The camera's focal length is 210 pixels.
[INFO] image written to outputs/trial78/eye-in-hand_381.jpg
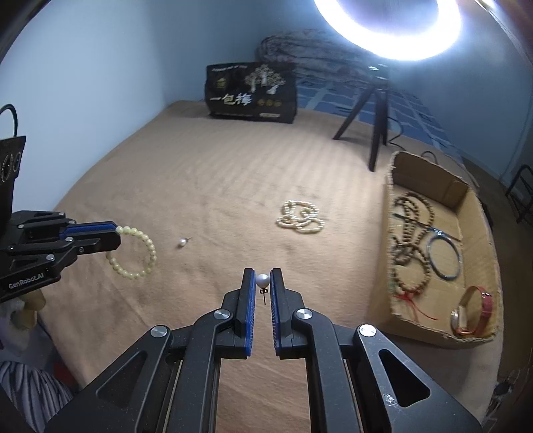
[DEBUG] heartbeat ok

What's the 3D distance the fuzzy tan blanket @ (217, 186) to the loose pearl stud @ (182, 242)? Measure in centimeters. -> 11.0 cm
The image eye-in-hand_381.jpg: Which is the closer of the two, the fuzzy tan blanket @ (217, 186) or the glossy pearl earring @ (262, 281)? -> the glossy pearl earring
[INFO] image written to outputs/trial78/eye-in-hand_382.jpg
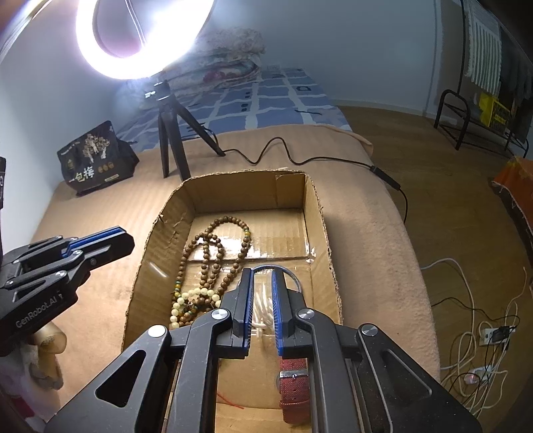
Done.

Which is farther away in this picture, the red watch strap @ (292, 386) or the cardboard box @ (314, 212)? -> the cardboard box
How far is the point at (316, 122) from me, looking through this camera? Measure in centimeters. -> 46.9 cm
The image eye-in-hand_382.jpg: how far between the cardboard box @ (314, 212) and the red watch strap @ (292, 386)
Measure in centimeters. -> 16.0 cm
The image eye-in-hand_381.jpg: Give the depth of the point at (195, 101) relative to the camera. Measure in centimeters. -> 59.1 cm
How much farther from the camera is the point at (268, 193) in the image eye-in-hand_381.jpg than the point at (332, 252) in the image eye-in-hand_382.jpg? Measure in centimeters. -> 6.1 cm
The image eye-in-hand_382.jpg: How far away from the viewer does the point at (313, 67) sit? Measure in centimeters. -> 111.4 cm
